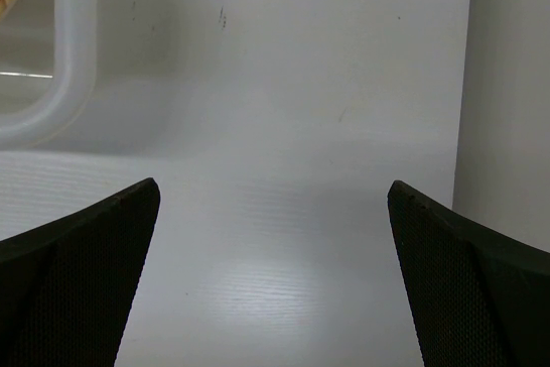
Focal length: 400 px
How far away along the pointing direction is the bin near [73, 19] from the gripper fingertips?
about 8.5 cm
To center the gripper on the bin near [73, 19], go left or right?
left
